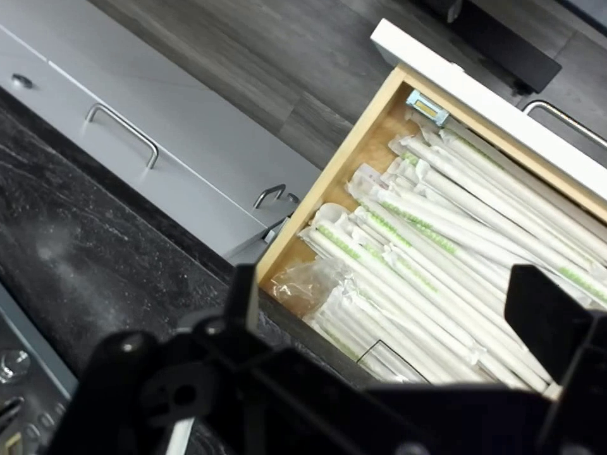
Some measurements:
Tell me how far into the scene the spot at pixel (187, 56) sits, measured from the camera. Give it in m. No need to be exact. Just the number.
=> 1.23
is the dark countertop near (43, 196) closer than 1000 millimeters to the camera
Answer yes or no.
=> yes
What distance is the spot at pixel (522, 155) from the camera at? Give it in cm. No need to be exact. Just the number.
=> 41
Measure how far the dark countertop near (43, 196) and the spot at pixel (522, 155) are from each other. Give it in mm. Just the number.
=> 450
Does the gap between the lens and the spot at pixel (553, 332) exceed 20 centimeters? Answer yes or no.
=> no
